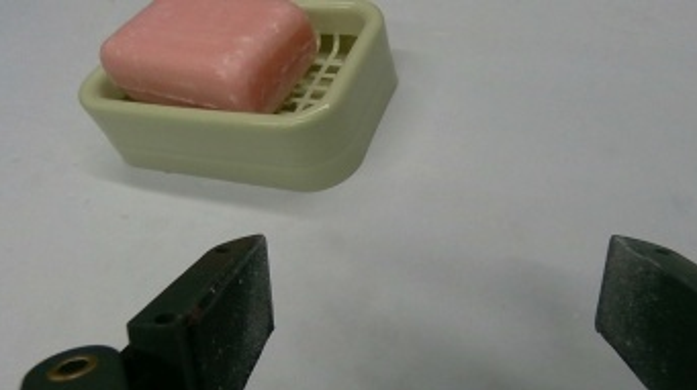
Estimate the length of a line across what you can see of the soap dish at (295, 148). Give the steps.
Physical span ≈ 12.5 cm
Edge pixels: (124, 156), (392, 70)
Apparent span = √((392 − 124)² + (156 − 70)²) = 281 px
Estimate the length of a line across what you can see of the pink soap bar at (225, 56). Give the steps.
Physical span ≈ 8.4 cm
Edge pixels: (101, 56), (313, 56)
Apparent span = 313 − 101 = 212 px
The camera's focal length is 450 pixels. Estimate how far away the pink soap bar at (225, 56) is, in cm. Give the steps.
Distance = focal length × physical span / apparent span = 450 × 8.4 / 212 = 17.8 cm
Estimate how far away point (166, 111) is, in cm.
16.7
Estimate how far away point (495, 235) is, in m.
0.156
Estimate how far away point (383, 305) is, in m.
0.147
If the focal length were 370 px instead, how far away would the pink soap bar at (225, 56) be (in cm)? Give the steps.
Distance = focal length × physical span / apparent span = 370 × 8.4 / 212 = 14.7 cm
